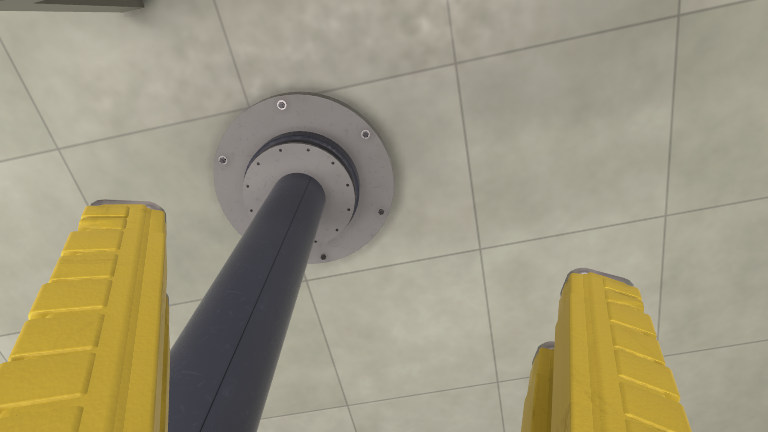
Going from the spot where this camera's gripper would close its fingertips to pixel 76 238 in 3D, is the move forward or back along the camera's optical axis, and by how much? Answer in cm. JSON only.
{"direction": "back", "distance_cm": 4.1}

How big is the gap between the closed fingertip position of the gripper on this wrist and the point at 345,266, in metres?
1.359

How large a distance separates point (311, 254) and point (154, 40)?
0.749m

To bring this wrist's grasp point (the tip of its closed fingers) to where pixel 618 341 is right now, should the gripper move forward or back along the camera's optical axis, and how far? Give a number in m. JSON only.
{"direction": "back", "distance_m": 0.041}

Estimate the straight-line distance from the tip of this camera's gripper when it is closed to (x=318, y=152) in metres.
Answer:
1.068

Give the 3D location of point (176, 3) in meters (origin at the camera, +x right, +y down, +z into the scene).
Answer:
(-0.545, -0.559, 1.157)

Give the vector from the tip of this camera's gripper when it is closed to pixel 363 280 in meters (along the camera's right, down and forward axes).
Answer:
(-0.064, 0.197, 1.369)

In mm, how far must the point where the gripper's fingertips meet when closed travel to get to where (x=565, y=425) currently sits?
75

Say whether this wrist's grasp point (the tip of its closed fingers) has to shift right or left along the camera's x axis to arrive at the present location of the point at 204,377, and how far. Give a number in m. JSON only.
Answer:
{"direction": "left", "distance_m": 0.208}

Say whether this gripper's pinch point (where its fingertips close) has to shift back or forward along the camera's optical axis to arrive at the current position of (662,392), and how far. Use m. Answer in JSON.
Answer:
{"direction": "back", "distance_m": 0.054}

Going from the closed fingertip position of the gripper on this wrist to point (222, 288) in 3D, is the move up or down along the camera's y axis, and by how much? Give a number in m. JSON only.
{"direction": "down", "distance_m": 0.090}

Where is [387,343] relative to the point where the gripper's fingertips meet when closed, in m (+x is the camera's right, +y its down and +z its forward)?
(0.019, 0.447, 1.483)

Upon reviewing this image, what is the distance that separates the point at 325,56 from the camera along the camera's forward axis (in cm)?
121.3

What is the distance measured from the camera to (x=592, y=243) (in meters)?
1.458

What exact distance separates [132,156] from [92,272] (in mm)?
1431

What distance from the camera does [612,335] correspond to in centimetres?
10.6

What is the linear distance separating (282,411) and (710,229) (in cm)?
168.4

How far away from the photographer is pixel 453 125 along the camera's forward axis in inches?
50.92

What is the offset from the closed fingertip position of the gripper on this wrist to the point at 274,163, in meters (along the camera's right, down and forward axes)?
(-0.291, -0.167, 1.049)

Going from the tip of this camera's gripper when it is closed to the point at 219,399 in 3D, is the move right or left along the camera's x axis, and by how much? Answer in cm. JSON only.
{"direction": "left", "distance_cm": 18.5}
